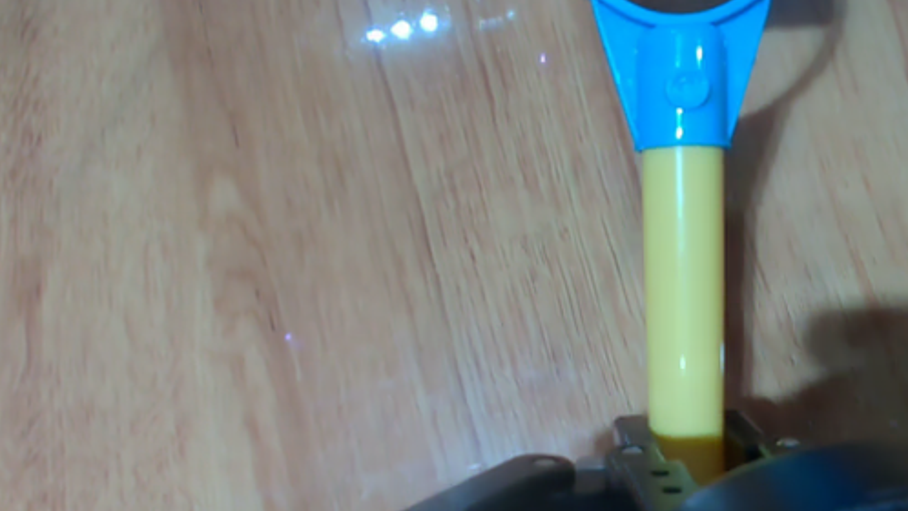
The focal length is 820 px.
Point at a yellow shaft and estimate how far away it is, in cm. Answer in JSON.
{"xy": [679, 168], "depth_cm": 17.3}
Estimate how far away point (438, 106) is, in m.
0.31
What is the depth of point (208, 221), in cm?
31.0
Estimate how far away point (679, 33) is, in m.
0.17
